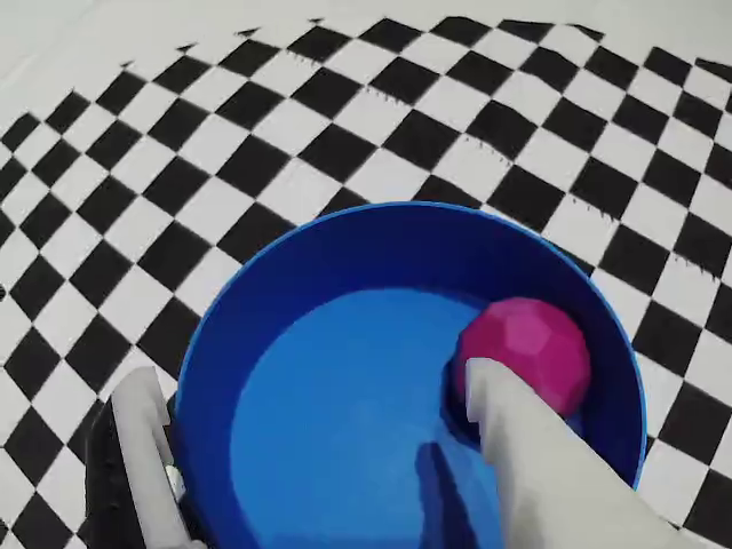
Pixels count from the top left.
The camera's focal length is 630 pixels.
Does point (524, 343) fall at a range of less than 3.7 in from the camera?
nope

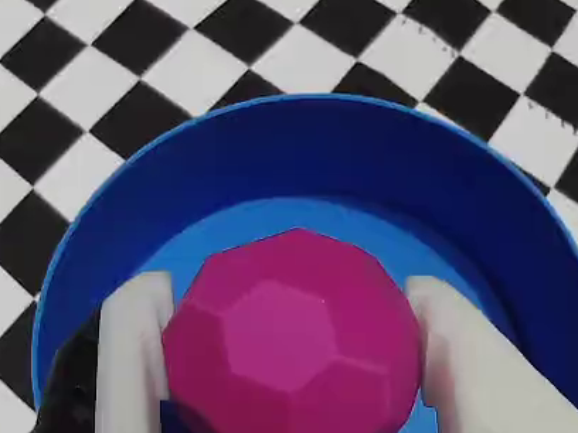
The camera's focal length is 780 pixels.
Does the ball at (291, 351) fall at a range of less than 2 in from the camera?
nope

